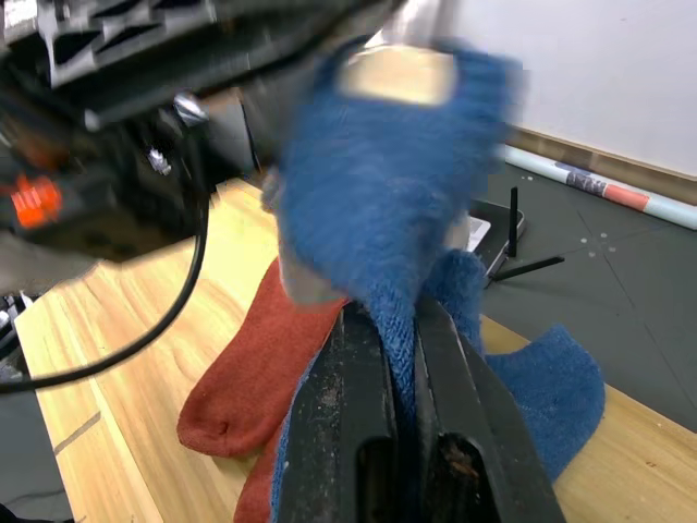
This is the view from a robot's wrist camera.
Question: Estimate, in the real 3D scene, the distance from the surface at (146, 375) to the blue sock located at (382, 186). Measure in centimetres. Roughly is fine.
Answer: 32

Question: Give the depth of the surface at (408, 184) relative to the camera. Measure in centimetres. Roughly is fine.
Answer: 9

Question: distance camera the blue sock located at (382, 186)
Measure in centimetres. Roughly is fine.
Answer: 9

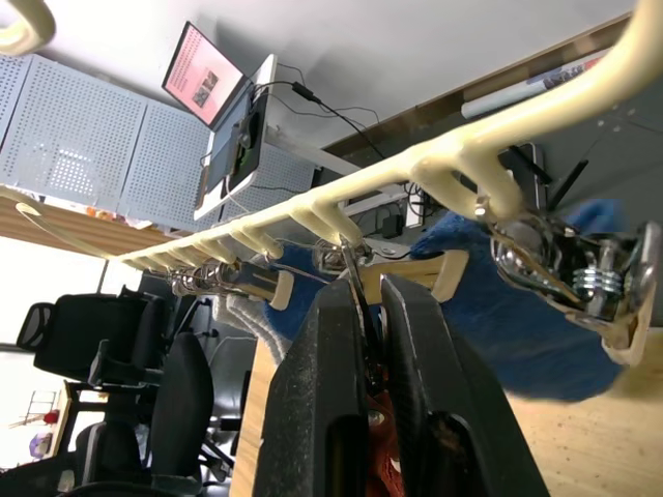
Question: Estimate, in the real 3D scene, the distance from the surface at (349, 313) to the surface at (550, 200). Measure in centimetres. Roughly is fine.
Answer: 100

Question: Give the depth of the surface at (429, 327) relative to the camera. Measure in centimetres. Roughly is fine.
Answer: 7

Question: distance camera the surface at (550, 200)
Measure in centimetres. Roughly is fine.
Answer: 94

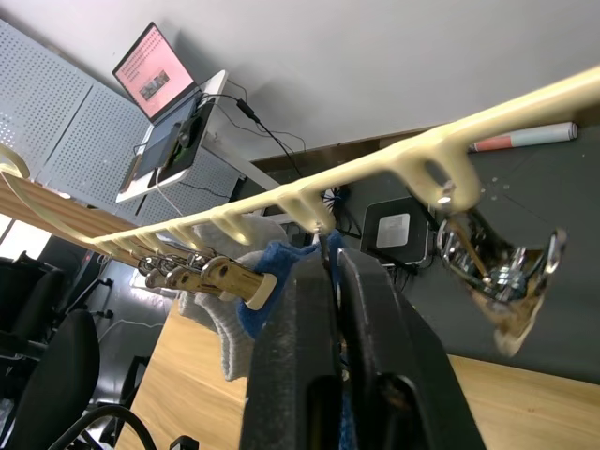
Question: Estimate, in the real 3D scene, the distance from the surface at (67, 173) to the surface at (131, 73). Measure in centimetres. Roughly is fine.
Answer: 51

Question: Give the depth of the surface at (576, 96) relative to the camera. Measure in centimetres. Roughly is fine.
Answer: 6

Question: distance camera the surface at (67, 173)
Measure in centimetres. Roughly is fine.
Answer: 141

